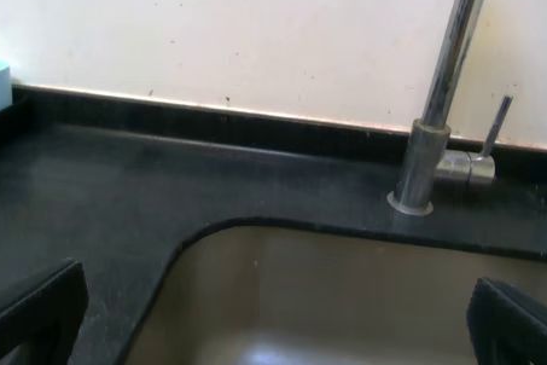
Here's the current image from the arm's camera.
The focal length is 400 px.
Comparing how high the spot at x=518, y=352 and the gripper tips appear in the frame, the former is lower.
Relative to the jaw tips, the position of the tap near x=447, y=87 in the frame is higher.
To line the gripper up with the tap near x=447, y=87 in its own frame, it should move 15.3cm right and 4.6cm down.
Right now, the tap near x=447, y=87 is 32.8cm from the gripper tips.
